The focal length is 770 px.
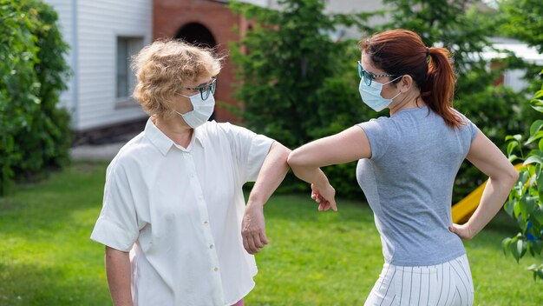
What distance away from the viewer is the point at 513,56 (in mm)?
10609

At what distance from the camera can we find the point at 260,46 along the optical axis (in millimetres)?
12625

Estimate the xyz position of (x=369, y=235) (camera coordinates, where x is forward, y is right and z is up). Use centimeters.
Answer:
(896, 115, -96)

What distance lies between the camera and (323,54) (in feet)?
40.3

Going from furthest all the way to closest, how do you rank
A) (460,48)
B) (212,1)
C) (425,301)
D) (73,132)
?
1. (212,1)
2. (73,132)
3. (460,48)
4. (425,301)

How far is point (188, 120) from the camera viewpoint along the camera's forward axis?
10.0 ft

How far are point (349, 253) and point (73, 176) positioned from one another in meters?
6.44

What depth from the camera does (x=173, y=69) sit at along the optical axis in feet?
9.75

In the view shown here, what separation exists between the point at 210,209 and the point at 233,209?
157mm

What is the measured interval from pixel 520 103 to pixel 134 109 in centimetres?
1155

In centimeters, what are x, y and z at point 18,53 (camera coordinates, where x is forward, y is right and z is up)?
(636, -210, 82)

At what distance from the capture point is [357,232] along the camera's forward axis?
9.05m

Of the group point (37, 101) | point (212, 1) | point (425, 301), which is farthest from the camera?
point (212, 1)

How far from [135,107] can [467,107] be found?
36.3 ft

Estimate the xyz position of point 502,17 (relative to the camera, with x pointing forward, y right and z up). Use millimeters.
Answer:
(11234, 3383, 1974)

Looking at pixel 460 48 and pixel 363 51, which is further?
pixel 460 48

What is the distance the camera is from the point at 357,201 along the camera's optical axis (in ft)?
38.2

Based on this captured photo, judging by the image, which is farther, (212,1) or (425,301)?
(212,1)

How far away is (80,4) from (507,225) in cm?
1027

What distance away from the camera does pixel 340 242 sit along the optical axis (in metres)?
8.52

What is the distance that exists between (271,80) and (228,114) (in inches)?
234

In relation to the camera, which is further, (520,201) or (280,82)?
(280,82)

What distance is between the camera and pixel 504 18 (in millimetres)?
11031
